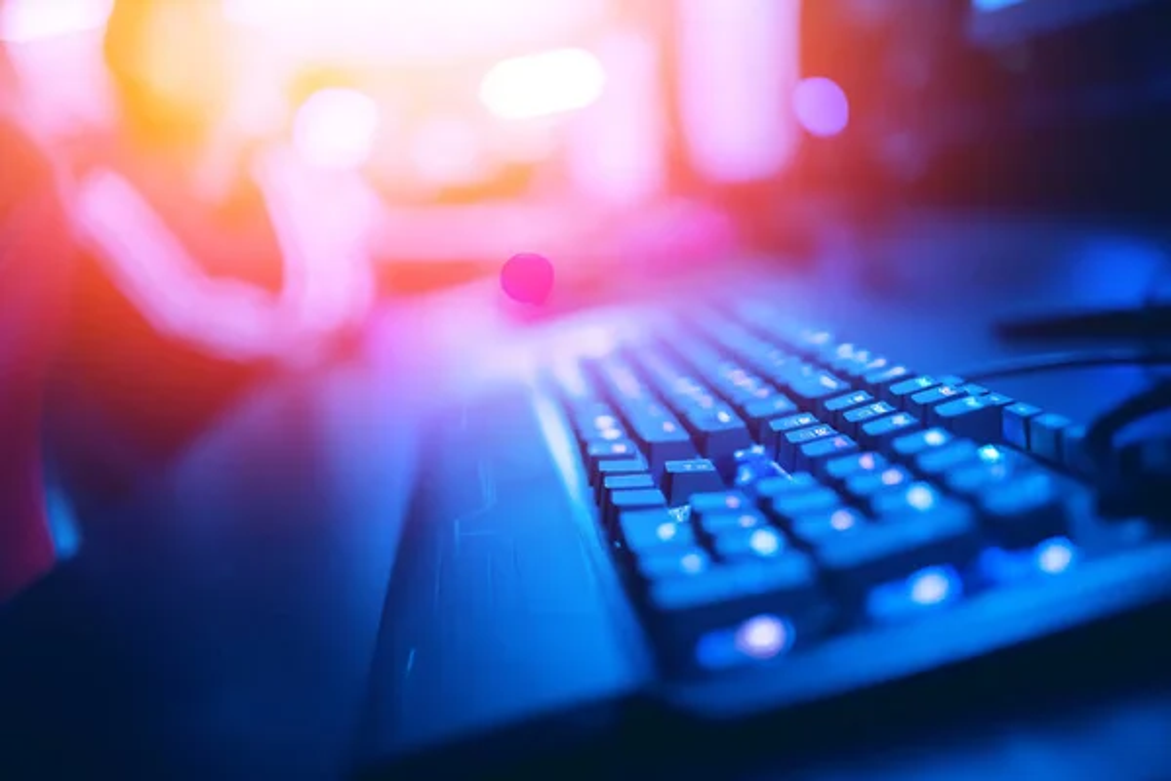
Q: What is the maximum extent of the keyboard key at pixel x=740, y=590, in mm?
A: I'd guess 36 mm.
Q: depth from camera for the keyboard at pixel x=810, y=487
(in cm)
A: The keyboard at pixel x=810, y=487 sits about 28.8 cm away.
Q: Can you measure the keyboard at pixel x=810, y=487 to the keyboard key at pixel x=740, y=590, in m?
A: My estimate is 0.045 m.
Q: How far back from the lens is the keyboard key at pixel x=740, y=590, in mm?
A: 253 mm.
